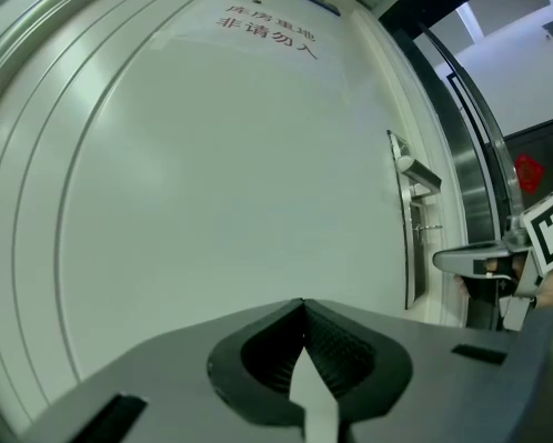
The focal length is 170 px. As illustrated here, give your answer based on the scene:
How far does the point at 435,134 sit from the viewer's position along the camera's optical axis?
0.269m

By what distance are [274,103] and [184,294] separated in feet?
0.726

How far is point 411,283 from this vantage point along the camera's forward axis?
8.42 inches

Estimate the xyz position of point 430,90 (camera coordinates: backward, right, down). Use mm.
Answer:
(-412, 638, -571)

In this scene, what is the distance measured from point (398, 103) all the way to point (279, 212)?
455mm

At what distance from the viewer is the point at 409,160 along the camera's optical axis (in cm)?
15.1

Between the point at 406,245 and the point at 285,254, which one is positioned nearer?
the point at 285,254

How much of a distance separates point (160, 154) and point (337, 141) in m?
0.207

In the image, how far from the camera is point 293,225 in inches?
6.55

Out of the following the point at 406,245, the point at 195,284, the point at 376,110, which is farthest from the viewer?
the point at 376,110

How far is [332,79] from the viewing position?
22.9 centimetres

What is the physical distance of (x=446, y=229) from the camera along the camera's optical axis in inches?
9.29

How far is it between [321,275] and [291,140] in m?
0.155

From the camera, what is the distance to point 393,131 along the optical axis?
27.1 centimetres

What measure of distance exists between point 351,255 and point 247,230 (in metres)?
0.125

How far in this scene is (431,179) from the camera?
16.8cm

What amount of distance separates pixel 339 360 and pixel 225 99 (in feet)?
0.788

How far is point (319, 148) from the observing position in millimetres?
192

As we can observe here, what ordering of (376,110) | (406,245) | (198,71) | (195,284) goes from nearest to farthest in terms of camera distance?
(195,284) < (198,71) < (406,245) < (376,110)

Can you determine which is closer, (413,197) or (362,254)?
(362,254)

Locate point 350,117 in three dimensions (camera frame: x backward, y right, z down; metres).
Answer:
(-0.225, 0.115, -0.171)

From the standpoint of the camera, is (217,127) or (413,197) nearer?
(217,127)

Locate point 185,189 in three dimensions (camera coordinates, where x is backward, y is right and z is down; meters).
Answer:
(-0.138, -0.078, -0.027)
